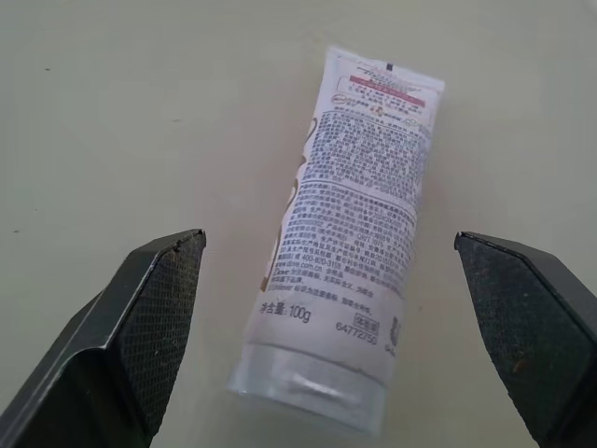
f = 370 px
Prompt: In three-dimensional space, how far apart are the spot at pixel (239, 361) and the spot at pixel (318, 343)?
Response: Around 2.2 cm.

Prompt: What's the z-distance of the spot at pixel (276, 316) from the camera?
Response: Depth: 9.7 cm.

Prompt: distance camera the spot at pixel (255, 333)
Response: The spot at pixel (255, 333) sits about 9.7 cm away.

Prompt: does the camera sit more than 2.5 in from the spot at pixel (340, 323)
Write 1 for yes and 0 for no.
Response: 1

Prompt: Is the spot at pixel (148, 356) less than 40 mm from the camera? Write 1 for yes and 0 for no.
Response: 0

